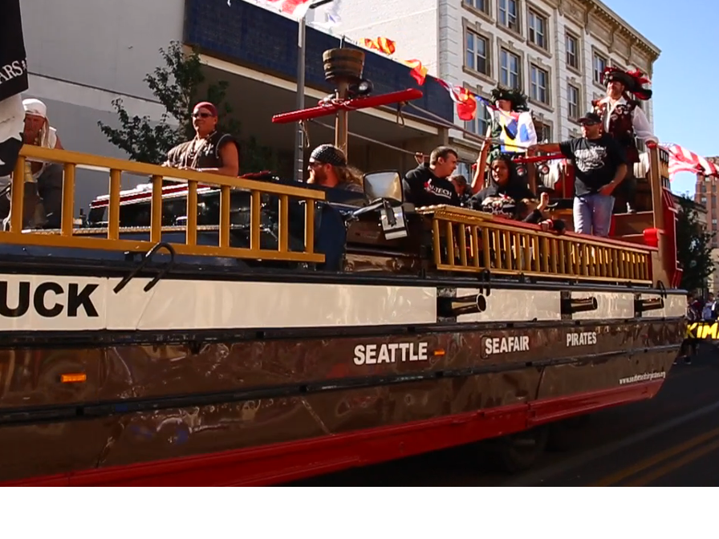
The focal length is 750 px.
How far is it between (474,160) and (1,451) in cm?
2500

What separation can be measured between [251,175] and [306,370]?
126 cm

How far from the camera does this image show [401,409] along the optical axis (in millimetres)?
4479

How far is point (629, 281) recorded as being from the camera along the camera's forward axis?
23.8 feet

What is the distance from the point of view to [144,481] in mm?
3302

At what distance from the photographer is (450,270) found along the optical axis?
494cm

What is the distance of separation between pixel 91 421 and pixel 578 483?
13.2 ft

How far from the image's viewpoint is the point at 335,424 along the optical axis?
407 centimetres

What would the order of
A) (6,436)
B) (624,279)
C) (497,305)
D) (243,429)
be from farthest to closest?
(624,279), (497,305), (243,429), (6,436)

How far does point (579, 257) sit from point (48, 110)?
10.6 meters

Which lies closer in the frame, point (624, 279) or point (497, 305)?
point (497, 305)

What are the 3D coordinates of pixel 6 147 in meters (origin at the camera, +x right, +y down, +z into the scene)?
(-1.45, -0.50, 3.01)

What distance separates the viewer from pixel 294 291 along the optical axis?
3.88m

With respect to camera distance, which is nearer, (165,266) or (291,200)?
(165,266)

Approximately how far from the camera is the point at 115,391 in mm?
3212

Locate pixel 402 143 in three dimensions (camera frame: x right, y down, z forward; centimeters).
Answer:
(140, -414, 2478)

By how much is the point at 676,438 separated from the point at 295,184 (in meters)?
5.26

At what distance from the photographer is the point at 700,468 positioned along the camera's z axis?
6.38 metres

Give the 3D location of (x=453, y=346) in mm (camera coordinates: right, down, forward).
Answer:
(603, 497, 4871)

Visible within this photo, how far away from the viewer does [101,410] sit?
3164mm

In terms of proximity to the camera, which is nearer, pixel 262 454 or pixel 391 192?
pixel 262 454

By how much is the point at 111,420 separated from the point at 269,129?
19474 millimetres

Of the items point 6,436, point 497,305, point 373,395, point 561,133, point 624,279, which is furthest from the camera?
point 561,133
